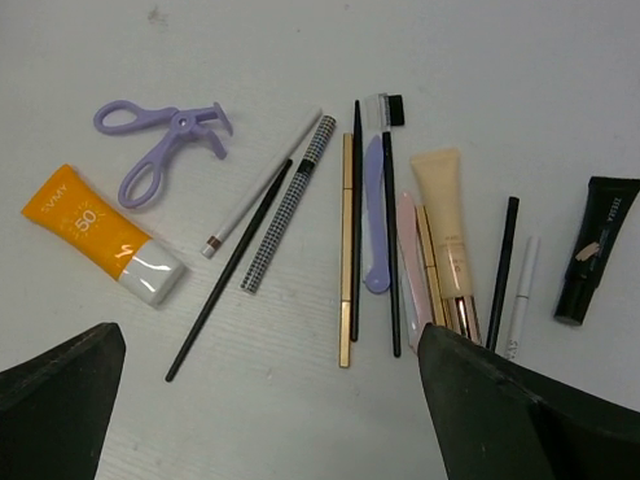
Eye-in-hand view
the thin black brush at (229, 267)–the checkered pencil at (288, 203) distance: 2 inches
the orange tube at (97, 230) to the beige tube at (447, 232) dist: 9 inches
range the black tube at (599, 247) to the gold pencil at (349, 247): 6 inches
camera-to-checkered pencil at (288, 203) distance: 13 inches
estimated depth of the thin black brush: 13 inches
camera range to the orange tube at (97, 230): 13 inches
